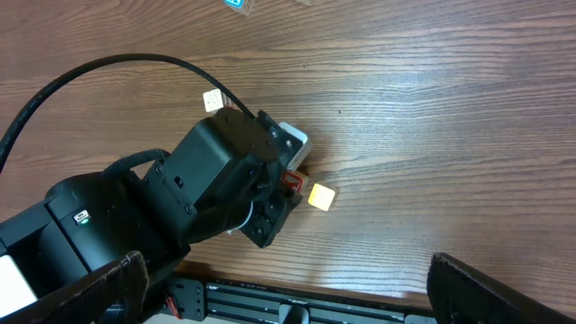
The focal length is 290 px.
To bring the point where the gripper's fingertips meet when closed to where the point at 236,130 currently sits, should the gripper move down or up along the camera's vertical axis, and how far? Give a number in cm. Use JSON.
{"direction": "up", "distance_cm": 5.7}

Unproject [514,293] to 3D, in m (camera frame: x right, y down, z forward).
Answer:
(0.052, 0.030, 0.066)

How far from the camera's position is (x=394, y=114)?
0.388 meters

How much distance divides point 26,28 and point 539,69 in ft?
2.949

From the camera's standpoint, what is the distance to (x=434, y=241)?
1.246ft

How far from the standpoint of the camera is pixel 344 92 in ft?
1.336

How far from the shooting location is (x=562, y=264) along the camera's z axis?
0.337 m

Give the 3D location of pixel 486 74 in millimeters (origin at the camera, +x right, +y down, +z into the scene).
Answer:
(244, -105, 351)

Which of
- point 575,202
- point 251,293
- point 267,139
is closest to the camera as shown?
point 267,139

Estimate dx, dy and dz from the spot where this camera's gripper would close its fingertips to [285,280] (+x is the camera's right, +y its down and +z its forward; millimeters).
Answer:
(1, 150, 356)

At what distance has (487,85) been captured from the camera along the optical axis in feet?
1.152

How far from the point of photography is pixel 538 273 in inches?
13.57

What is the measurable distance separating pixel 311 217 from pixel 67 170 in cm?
51.3

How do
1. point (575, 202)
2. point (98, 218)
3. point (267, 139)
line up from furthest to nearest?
point (575, 202), point (267, 139), point (98, 218)

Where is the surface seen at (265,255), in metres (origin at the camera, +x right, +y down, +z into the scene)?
(-0.031, 0.149, 0.459)

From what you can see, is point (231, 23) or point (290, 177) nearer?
point (290, 177)

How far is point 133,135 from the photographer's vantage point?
53.1cm

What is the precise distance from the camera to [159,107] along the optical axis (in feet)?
1.670

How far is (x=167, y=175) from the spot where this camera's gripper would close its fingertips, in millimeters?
139

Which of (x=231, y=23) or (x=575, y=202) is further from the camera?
(x=231, y=23)

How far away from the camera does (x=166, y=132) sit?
507 mm

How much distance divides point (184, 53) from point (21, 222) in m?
0.386

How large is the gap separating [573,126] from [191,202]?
0.415 metres

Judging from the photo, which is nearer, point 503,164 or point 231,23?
point 503,164

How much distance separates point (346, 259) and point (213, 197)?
276mm

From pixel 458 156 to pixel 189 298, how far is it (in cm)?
45.7

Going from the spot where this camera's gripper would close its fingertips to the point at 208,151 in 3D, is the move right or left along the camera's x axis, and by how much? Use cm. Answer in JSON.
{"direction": "left", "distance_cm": 5.0}
